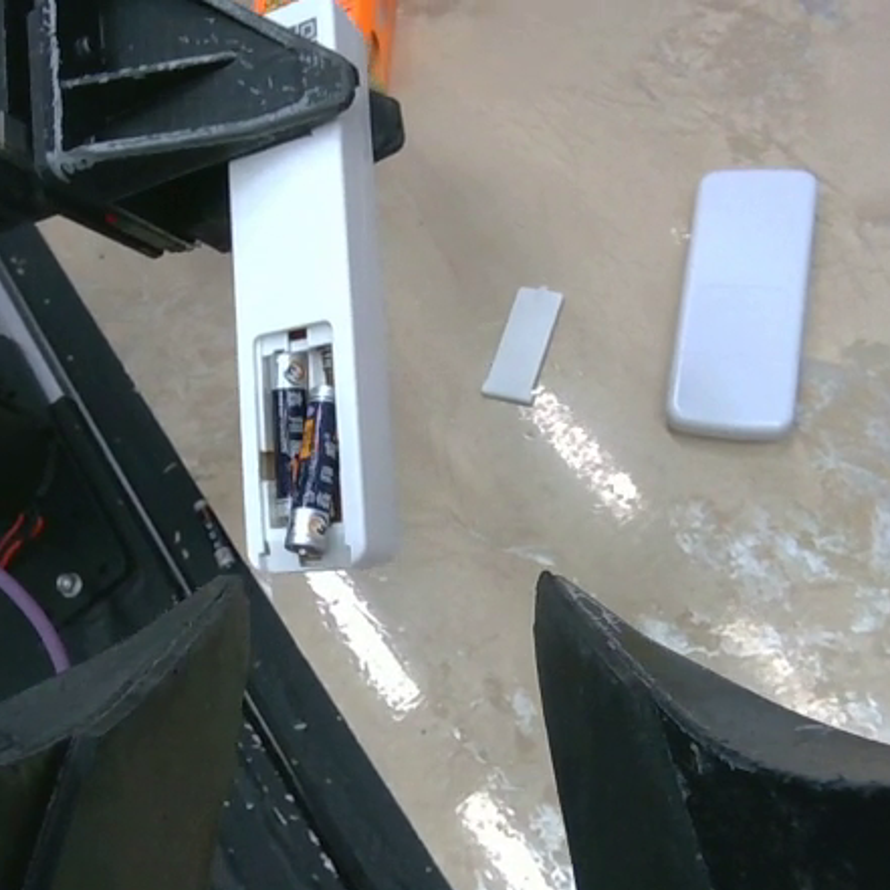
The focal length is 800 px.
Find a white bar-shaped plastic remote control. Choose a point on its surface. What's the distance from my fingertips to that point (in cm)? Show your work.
Where the fingertips would meet: pixel (387, 592), depth ≈ 14.9 cm
White bar-shaped plastic remote control: pixel (735, 372), depth ≈ 35.1 cm
Forward = object depth − fingertip depth = 35.1 − 14.9 = 20.2 cm
Right of the fingertips ≈ 15.2 cm
Down from the fingertips ≈ -7.3 cm
Straight-line distance = √(forward² + right² + down²) = √(20.2² + 15.2² + (-7.3)²) = 26.3 cm
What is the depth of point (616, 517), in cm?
36.6
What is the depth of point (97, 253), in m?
0.52
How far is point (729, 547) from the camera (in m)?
0.35
